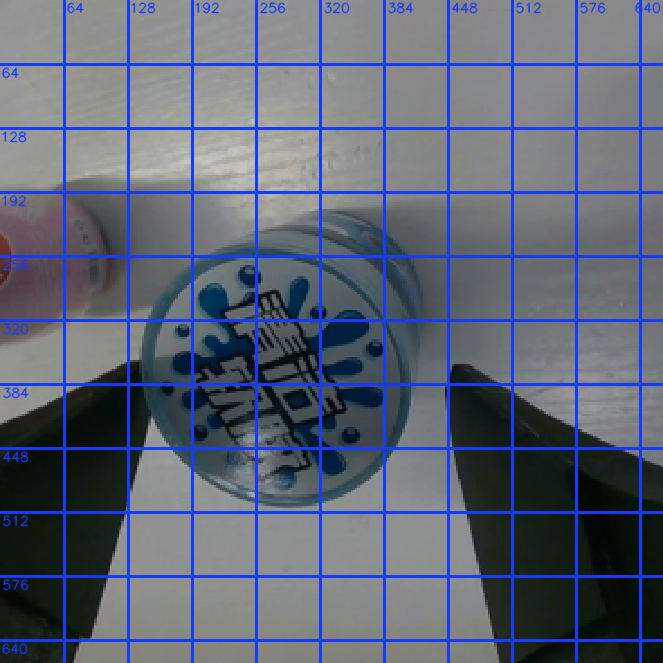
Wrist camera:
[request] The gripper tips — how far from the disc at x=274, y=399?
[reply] Distance is 20 millimeters.
